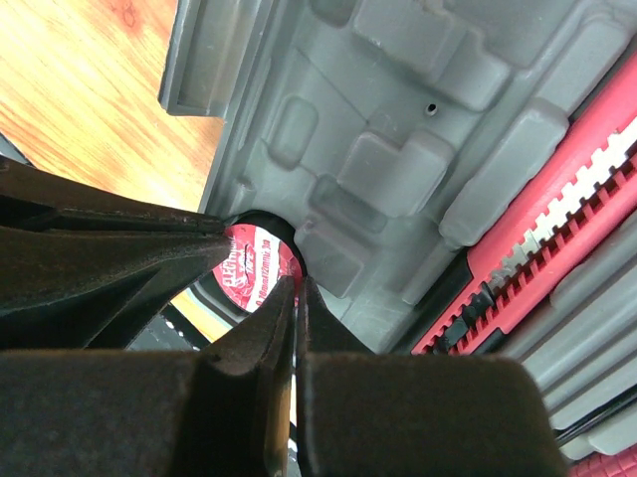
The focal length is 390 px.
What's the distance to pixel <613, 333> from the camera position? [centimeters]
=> About 10.1 cm.
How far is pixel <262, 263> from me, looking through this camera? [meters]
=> Approximately 0.148 m.
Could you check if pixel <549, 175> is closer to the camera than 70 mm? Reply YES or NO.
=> NO
